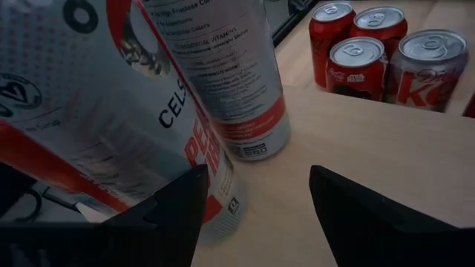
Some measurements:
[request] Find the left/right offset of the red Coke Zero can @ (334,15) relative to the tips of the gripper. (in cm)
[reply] 11.9 cm right, approximately.
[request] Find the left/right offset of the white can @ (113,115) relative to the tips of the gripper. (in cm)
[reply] 4.8 cm left, approximately.
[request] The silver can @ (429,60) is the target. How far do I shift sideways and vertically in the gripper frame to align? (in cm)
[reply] You'd move 17.0 cm right and 4.6 cm up.
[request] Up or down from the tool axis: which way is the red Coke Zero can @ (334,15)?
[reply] It's up.
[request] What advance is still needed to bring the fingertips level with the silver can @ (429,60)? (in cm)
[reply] Close to 14.0 cm.
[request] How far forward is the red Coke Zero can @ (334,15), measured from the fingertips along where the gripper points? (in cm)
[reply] That'd be 26.7 cm.
